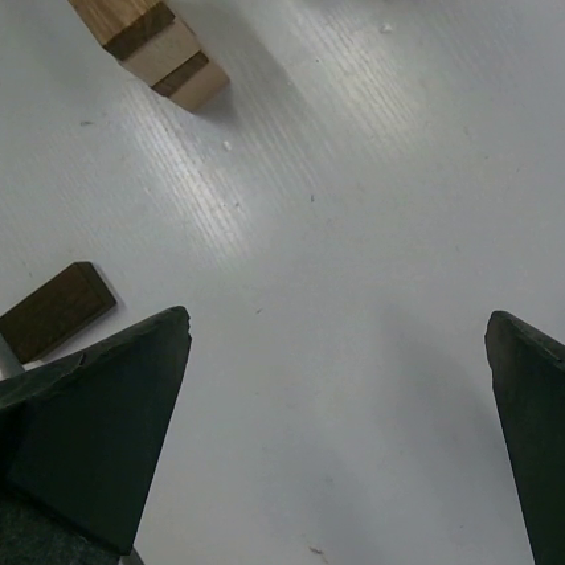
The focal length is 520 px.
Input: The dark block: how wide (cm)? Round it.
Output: 3cm
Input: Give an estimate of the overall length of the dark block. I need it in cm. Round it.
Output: 6cm
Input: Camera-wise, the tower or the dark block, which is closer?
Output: the tower
